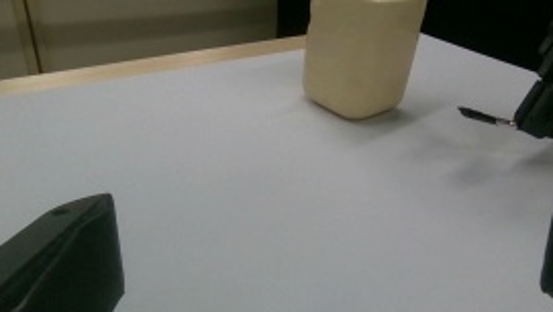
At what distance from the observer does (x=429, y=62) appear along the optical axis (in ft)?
1.958

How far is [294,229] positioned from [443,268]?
0.300 ft

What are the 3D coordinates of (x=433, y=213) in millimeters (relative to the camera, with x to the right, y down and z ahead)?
(108, 40, 301)

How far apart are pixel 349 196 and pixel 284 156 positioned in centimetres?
6.8

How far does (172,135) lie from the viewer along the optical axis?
0.365m

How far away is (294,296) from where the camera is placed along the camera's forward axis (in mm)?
227

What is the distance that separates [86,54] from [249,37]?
70.1cm

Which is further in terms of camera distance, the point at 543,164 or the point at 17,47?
the point at 17,47

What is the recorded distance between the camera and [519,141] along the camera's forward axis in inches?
16.05

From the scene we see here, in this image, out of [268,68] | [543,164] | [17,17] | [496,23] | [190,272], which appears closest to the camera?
[190,272]

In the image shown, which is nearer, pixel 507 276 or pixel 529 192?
pixel 507 276

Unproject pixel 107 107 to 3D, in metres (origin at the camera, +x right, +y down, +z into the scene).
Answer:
(-0.150, -0.043, 0.400)

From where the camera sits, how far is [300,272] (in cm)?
24.3

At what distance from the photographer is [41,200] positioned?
0.279 meters

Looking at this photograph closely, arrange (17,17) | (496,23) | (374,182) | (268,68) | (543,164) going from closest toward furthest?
(374,182)
(543,164)
(268,68)
(496,23)
(17,17)

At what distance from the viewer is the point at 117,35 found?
1573 millimetres

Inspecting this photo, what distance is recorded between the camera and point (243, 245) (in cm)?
25.8

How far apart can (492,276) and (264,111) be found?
0.804ft

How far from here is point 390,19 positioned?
1.207ft

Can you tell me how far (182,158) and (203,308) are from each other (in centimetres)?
14.6

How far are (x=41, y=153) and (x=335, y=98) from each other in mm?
245

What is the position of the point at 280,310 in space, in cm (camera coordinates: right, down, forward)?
(0.2, 7.8, 21.9)

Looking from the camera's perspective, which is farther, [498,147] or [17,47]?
[17,47]
